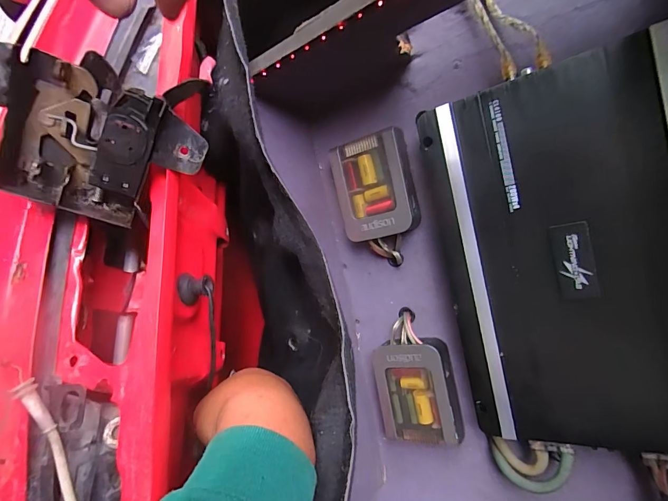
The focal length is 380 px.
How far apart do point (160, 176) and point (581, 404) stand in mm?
422

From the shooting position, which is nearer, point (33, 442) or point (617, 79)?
point (33, 442)

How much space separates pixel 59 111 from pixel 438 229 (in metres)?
0.37

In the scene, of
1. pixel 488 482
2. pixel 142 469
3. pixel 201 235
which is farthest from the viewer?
pixel 488 482

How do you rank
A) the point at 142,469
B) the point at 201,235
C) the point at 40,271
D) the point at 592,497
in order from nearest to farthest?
1. the point at 142,469
2. the point at 40,271
3. the point at 201,235
4. the point at 592,497

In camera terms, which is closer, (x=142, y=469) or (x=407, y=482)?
(x=142, y=469)

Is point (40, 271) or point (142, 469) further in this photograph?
point (40, 271)

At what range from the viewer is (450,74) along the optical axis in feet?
1.43

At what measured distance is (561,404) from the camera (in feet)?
1.23

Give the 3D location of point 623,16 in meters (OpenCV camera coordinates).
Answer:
(0.265, -0.215, 0.350)

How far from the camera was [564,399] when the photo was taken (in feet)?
1.22

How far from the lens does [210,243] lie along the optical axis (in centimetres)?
34.4

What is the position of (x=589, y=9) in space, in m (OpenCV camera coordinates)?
(0.243, -0.230, 0.363)

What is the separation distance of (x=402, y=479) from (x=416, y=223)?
34.7cm

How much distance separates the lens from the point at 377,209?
1.547ft

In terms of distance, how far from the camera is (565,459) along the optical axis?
0.38 metres

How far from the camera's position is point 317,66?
40.1 cm

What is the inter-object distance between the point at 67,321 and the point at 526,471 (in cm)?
45.4

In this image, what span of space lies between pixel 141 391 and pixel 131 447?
3.0 cm

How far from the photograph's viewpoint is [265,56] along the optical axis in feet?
1.30

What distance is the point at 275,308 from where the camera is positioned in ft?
1.31

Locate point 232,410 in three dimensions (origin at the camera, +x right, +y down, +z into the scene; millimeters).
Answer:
(-63, 100, 238)

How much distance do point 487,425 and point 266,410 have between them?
0.954ft
